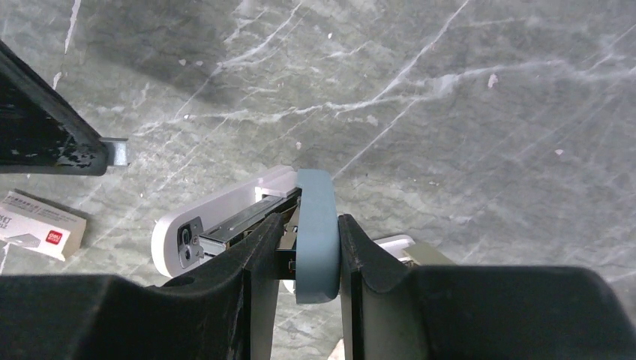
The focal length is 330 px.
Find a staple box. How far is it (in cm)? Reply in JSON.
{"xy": [40, 228], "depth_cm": 22.3}
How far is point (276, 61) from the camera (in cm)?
21.4
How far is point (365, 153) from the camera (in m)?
0.23
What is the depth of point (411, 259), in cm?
22.5
